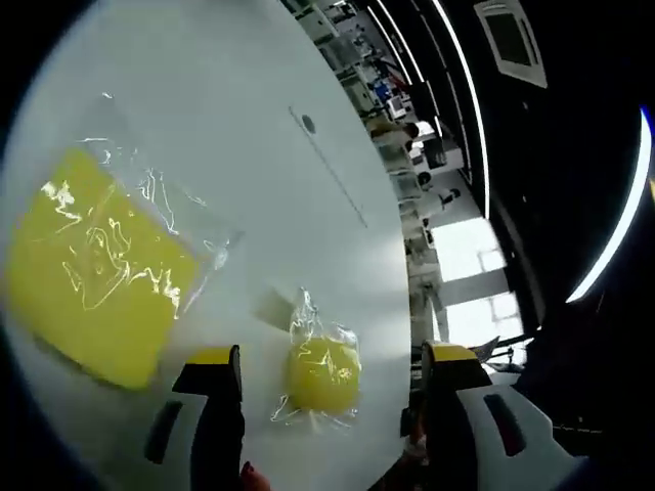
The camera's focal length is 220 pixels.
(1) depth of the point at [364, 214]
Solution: Roughly 48.3 cm
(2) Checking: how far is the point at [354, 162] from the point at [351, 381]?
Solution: Roughly 48.2 cm
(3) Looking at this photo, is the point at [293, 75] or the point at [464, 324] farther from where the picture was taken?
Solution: The point at [464, 324]
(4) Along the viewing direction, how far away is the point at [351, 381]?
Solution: Roughly 18.3 cm
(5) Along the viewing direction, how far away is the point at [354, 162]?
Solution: Roughly 51.8 cm
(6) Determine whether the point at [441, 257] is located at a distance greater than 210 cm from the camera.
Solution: Yes
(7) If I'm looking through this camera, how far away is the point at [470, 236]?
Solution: Roughly 482.4 cm
